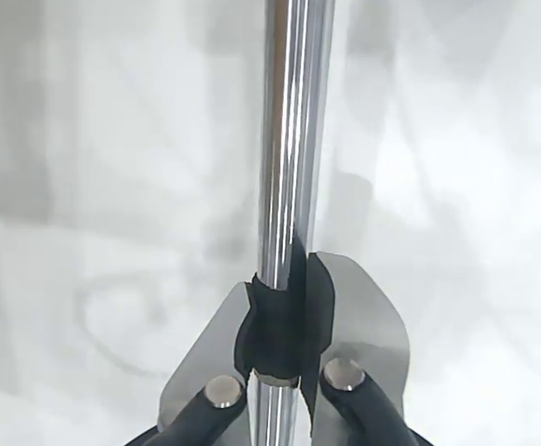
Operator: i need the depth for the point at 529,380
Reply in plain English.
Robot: The distance between the lens and the point at 529,380 is 165 mm.
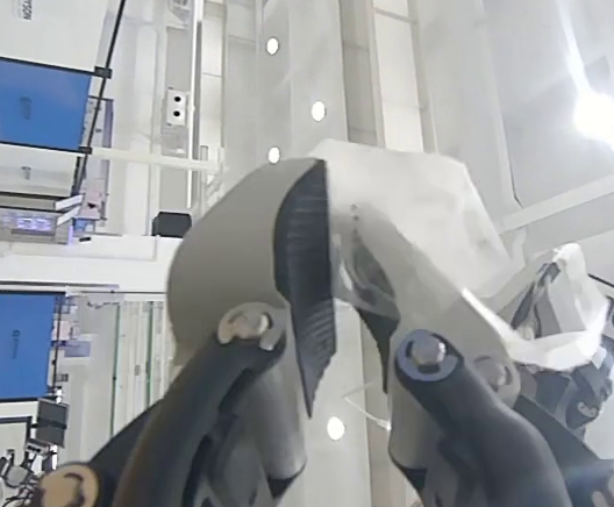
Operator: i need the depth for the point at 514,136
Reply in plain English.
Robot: The distance between the lens and the point at 514,136 is 5586 mm.
